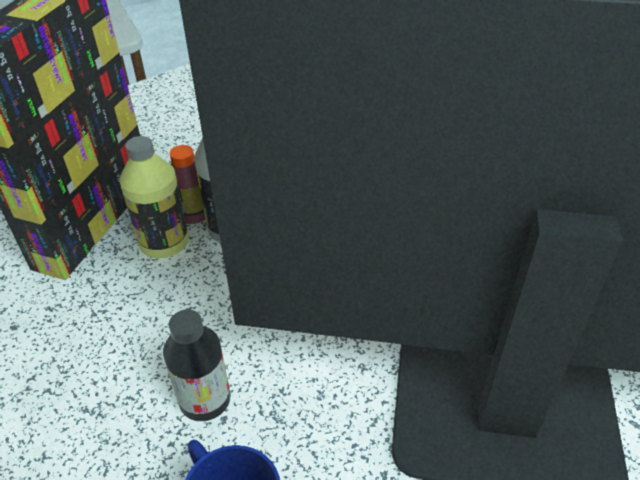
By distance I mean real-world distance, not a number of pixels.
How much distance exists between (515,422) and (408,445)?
10.4cm

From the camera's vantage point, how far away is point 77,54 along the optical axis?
0.726 metres

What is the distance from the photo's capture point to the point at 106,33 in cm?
76.5

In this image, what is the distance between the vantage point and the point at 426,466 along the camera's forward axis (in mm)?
613

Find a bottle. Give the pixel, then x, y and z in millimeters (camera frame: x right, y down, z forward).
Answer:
(187, 183), at (-168, -72, 822)

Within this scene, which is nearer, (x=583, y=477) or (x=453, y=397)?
(x=583, y=477)

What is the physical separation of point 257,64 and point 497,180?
183 mm

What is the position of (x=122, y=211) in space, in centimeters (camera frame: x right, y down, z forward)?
(-26.9, -3.9, 88.5)

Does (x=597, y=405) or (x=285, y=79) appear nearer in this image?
(x=285, y=79)

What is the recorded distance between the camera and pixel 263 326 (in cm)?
61.8

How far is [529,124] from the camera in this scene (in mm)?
420

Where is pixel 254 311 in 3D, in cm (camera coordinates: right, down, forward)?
(-6.1, 6.7, 60.4)

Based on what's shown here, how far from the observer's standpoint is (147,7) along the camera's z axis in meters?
2.904

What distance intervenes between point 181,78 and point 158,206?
0.445 m

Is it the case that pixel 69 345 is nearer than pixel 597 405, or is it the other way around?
pixel 597 405

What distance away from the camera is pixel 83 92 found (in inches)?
29.55

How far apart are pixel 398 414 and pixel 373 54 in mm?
385

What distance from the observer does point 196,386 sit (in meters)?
0.616
